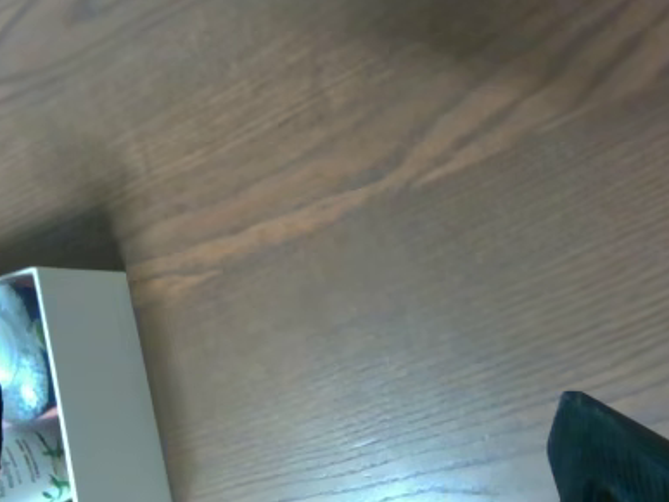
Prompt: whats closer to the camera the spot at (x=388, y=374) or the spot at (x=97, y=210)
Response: the spot at (x=388, y=374)

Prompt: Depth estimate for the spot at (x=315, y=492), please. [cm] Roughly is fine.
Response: about 35 centimeters

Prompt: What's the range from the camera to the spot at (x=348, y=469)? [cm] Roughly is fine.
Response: about 35 centimeters

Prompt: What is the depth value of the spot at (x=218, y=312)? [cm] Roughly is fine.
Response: about 37 centimeters

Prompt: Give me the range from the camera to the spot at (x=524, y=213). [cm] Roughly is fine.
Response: about 33 centimeters

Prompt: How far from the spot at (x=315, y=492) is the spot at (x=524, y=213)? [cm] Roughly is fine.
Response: about 21 centimeters

